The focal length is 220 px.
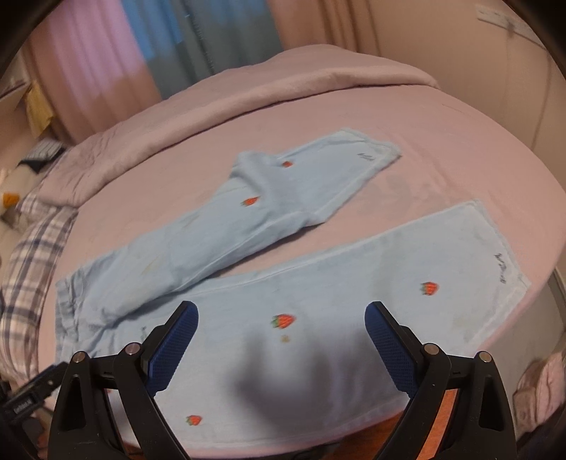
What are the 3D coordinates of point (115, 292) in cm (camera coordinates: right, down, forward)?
(-20.5, 6.5, 20.6)

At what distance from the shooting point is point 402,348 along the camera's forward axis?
2.73 inches

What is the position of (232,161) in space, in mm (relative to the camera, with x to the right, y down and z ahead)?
(-78, -124, 326)

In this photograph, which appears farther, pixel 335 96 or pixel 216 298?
pixel 335 96

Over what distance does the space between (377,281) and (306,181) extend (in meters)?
0.131

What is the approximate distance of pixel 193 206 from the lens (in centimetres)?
26.9

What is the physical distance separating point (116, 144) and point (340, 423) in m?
1.104

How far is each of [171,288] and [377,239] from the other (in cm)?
22.3

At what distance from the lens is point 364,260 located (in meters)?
0.197

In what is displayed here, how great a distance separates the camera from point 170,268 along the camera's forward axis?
209 mm

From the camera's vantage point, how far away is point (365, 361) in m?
0.146

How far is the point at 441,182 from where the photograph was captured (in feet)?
0.715

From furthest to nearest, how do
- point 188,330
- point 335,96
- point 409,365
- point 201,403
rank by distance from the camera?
1. point 335,96
2. point 201,403
3. point 188,330
4. point 409,365

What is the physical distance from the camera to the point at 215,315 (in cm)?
20.3

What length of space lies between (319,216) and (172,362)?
0.188 m

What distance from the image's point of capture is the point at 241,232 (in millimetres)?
210

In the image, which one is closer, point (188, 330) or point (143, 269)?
point (188, 330)

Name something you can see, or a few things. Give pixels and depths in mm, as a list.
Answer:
- folded pink blanket (212,106): 494 mm
- pink bed (442,142): 258 mm
